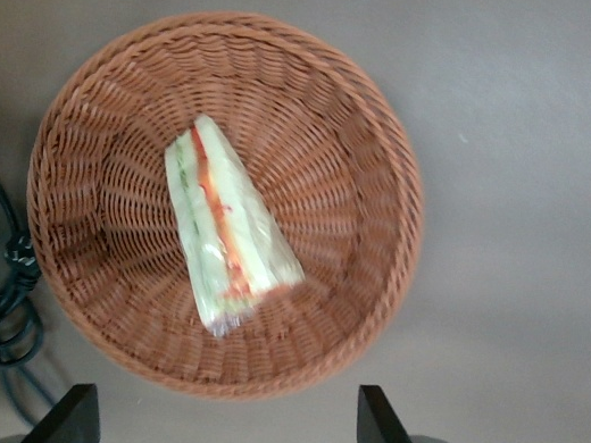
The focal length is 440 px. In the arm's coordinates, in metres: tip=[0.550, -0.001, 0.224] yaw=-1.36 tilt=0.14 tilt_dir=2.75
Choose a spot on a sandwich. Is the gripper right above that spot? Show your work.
Sandwich: at (229, 226)
Spot straight below the gripper: (256, 291)
Error right in the picture ≈ -0.019 m
Error up in the picture ≈ 0.033 m
Picture right, in the arm's axes = (cos(yaw), sin(yaw)) = (cos(-1.36), sin(-1.36)) = (0.209, -0.978)
Picture up, in the arm's axes = (-sin(yaw), cos(yaw)) = (0.978, 0.209)
Move = error right × picture right + error up × picture up = -0.019 × (0.209, -0.978) + 0.033 × (0.978, 0.209) = (0.028, 0.025) m
Goal = tip + move = (0.550, -0.001) + (0.028, 0.025) = (0.578, 0.024) m
Length of the move = √(0.028² + 0.025²) = 0.038 m
Lined up (within 0.02 m)? 0.038 ≥ 0.02, so no
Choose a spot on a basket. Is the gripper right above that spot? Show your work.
Basket: at (376, 153)
Spot straight below the gripper: (256, 291)
Error right in the picture ≈ 0.080 m
Error up in the picture ≈ 0.073 m
Picture right, in the arm's axes = (cos(yaw), sin(yaw)) = (cos(-1.36), sin(-1.36)) = (0.209, -0.978)
Picture up, in the arm's axes = (-sin(yaw), cos(yaw)) = (0.978, 0.209)
Move = error right × picture right + error up × picture up = 0.080 × (0.209, -0.978) + 0.073 × (0.978, 0.209) = (0.088, -0.063) m
Goal = tip + move = (0.550, -0.001) + (0.088, -0.063) = (0.638, -0.064) m
Length of the move = √(0.088² + (-0.063)²) = 0.108 m
Lined up (within 0.02 m)? 0.108 ≥ 0.02, so no
